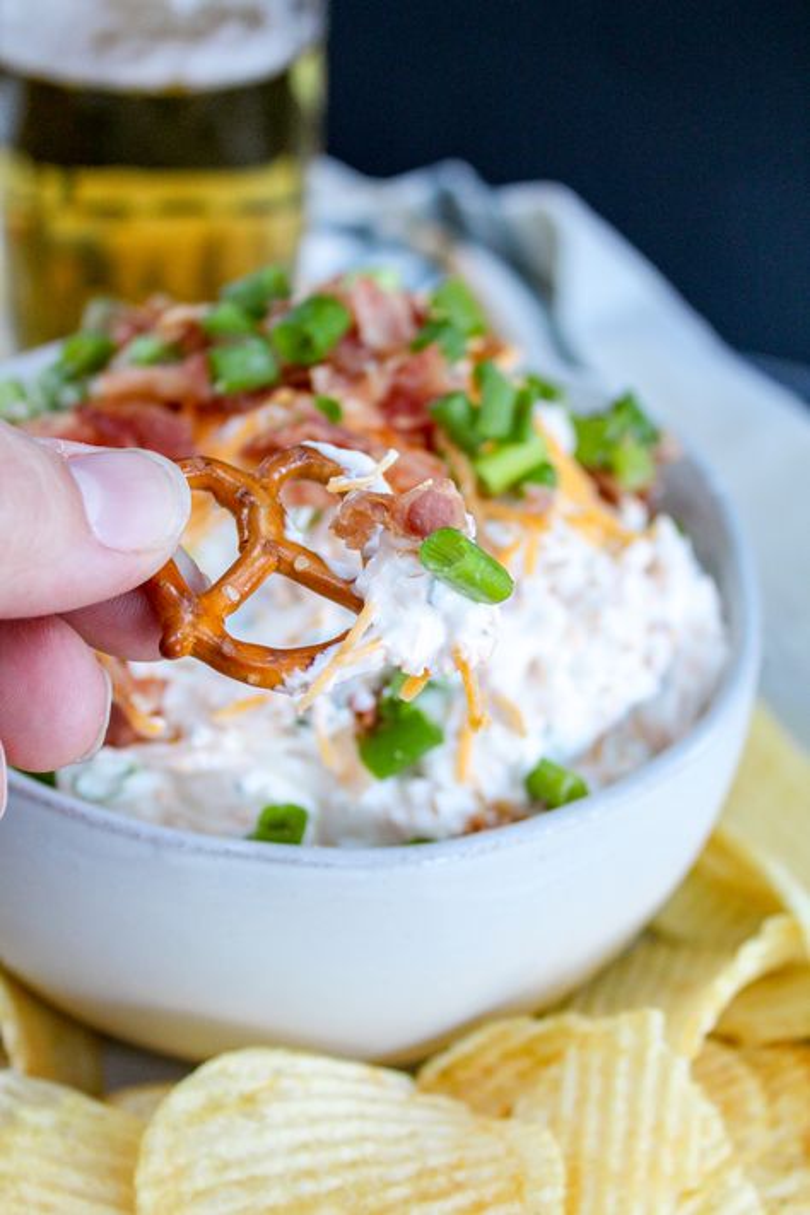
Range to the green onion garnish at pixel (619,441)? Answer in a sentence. The distance from the camera to the green onion garnish at pixel (619,441) is 18.5 in.
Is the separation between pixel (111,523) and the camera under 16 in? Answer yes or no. Yes.
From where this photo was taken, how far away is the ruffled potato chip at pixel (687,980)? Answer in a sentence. From the lens, the ruffled potato chip at pixel (687,980) is about 17.4 in away.
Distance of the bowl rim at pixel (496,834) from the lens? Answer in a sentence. The distance between the lens and the bowl rim at pixel (496,834) is 15.4 in.
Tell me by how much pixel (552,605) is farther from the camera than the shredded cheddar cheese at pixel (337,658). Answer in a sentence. Compared with the shredded cheddar cheese at pixel (337,658), pixel (552,605) is farther from the lens by 4.1 in.
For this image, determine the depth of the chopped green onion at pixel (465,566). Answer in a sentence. Measured from the camera, the chopped green onion at pixel (465,566) is 12.4 in away.
